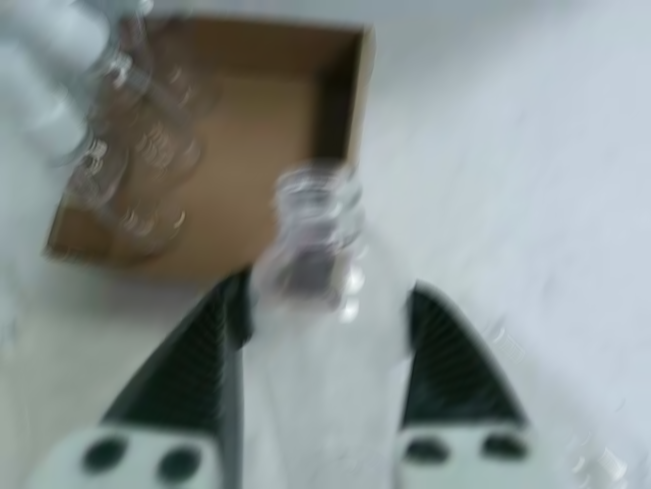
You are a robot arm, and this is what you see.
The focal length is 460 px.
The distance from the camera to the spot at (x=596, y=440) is 25.0 centimetres.
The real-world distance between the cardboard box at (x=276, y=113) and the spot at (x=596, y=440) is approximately 27.9 centimetres.
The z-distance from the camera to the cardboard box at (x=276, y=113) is 32.0 centimetres.
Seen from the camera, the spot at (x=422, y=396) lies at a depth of 9.3 centimetres.
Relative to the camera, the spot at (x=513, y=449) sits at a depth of 7.6 centimetres.
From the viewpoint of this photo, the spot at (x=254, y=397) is 26.3 centimetres away.
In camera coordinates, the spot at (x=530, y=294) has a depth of 27.9 centimetres.
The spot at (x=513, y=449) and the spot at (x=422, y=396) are 2.1 centimetres apart.
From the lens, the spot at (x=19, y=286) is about 29.1 centimetres away.
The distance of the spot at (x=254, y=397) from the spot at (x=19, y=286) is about 16.8 centimetres.
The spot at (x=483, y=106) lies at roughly 32.3 centimetres from the camera.
